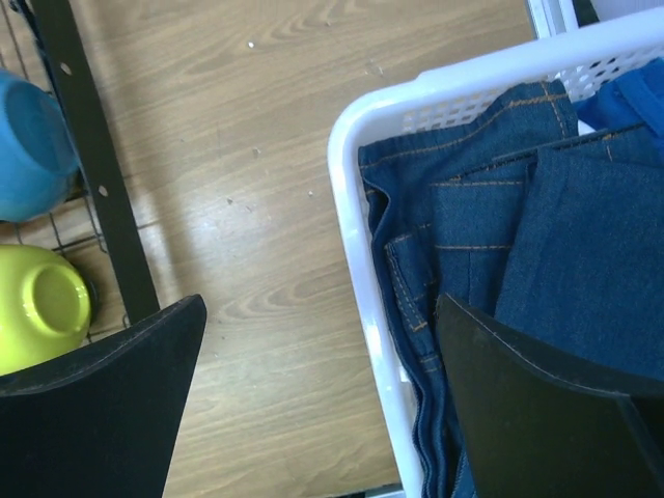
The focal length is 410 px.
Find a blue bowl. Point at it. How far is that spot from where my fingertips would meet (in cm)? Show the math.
Where the fingertips would meet: at (318, 305), depth ≈ 14.9 cm
Blue bowl: at (37, 156), depth ≈ 28.4 cm
Ahead = object depth − fingertip depth = 28.4 − 14.9 = 13.5 cm
Right of the fingertips ≈ -20.3 cm
Down from the fingertips ≈ -8.7 cm
Straight-line distance = √(ahead² + right² + down²) = √(13.5² + (-20.3)² + (-8.7)²) = 25.9 cm
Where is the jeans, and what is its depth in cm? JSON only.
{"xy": [425, 258], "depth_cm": 25.9}
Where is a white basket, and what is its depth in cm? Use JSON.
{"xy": [446, 98], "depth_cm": 23.7}
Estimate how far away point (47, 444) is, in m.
0.069
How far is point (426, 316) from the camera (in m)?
0.255
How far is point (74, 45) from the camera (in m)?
0.320
